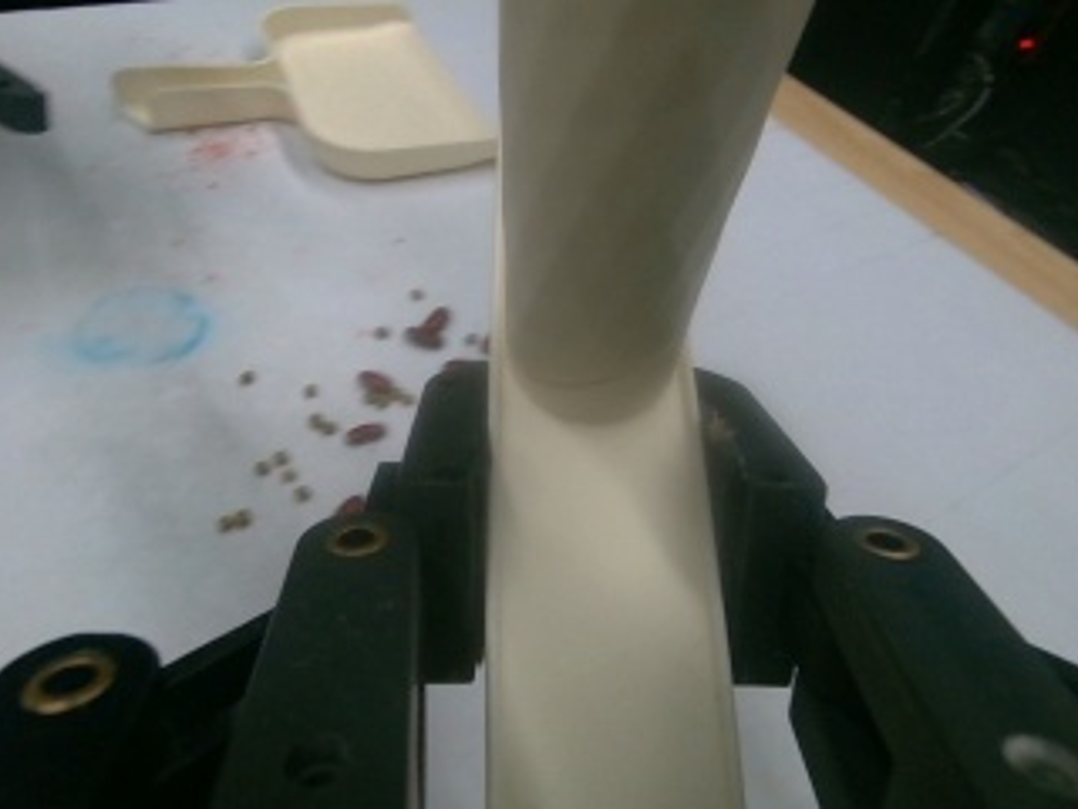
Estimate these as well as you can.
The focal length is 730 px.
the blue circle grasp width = 0.05 m
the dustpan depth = 0.43 m
